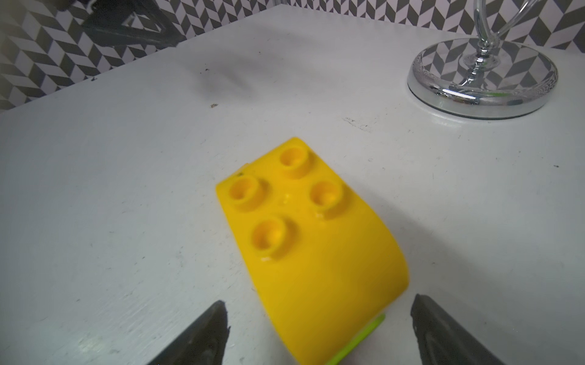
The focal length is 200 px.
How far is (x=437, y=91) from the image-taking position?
222 mm

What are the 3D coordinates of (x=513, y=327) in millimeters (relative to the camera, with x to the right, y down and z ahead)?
(112, 69, 107)

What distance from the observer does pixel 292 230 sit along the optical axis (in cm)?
7.0

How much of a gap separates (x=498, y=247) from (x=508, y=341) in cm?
5.2

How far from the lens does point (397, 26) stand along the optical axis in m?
0.382

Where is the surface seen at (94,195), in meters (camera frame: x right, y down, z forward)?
(-0.205, 0.007, 0.201)

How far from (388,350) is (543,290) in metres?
0.096

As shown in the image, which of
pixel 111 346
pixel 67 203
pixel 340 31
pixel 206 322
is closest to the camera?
pixel 206 322

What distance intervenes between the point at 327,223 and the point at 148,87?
15.91 inches

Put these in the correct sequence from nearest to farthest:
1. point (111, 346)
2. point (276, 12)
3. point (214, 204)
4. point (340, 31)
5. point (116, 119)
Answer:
point (111, 346) → point (214, 204) → point (116, 119) → point (340, 31) → point (276, 12)

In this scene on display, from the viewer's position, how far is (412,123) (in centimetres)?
21.5

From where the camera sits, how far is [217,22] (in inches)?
20.83

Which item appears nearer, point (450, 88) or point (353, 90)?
point (450, 88)

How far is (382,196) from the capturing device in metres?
0.166

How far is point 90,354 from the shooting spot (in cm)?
12.3

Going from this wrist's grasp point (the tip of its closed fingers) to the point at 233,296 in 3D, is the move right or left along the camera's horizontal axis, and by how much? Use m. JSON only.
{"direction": "left", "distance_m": 0.049}

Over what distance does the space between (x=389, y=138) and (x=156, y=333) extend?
0.767 ft

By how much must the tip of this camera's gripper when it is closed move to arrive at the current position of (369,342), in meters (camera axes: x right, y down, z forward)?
(0.031, 0.027, 0.016)

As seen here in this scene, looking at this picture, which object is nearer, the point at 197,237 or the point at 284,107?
the point at 197,237

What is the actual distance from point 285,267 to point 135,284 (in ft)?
0.475

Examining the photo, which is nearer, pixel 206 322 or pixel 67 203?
pixel 206 322

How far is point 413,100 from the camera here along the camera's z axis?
23.9 cm

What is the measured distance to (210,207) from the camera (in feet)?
0.583

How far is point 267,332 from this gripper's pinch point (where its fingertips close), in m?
0.044

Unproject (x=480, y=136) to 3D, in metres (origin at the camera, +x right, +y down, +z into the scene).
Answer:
(0.169, -0.046, 0.194)

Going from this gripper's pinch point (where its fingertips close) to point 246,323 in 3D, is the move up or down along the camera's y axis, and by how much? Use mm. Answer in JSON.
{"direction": "down", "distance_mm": 25}

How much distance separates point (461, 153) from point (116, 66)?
63.8 centimetres
